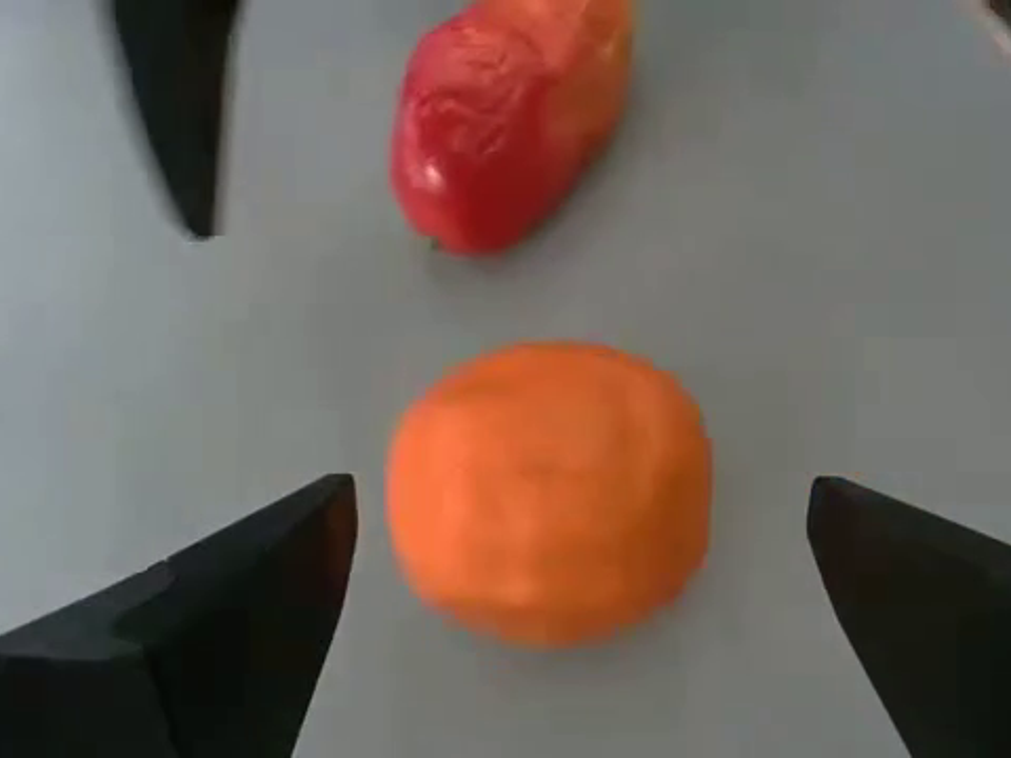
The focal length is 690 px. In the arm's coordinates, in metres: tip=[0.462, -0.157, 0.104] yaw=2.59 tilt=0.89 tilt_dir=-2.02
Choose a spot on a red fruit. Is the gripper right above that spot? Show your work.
Red fruit: at (521, 70)
Where the gripper would land: (587, 505)
Error right in the picture ≈ -0.012 m
Error up in the picture ≈ 0.128 m
Picture right, in the arm's axes = (cos(yaw), sin(yaw)) = (cos(2.59), sin(2.59)) = (-0.852, 0.524)
Picture up, in the arm's axes = (-sin(yaw), cos(yaw)) = (-0.524, -0.852)
Move = error right · picture right + error up · picture up = -0.012 · (-0.852, 0.524) + 0.128 · (-0.524, -0.852) = (-0.057, -0.115) m
Target = tip + move = (0.462, -0.157) + (-0.057, -0.115) = (0.405, -0.272) m
Distance to move = √((-0.057)² + (-0.115)²) = 0.128 m
Lined up (within 0.02 m)? 0.128 ≥ 0.02, so no
